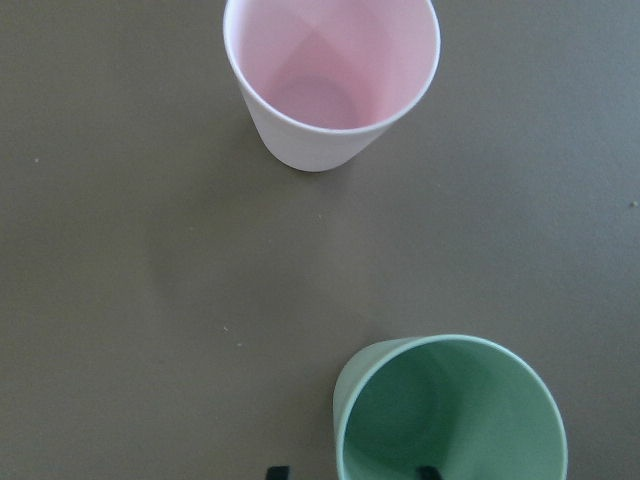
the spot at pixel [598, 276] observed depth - 251 millimeters.
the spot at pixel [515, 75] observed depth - 259 millimeters.
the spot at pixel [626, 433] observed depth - 242 millimeters.
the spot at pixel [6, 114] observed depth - 226 millimeters.
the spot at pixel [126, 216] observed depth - 227 millimeters.
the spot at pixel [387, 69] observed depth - 204 millimeters.
